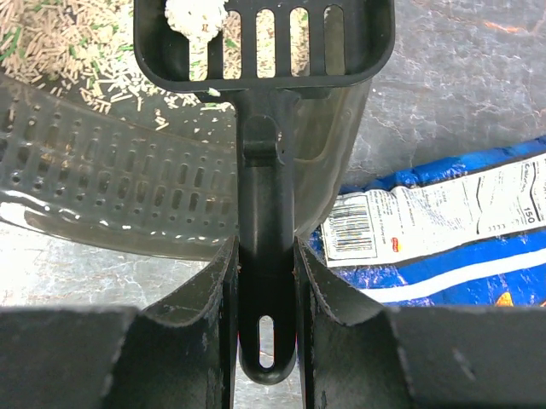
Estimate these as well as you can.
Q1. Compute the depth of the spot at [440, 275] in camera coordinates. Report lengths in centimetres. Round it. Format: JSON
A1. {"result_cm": 27}

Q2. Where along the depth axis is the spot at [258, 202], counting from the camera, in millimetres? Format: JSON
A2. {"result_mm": 130}

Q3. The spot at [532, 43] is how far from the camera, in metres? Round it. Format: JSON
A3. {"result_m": 0.39}

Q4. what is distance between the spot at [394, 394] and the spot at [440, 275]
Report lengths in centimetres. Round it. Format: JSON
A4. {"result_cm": 26}

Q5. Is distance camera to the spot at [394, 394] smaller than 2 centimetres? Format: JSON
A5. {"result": false}

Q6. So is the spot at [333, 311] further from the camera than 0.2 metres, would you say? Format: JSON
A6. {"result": false}

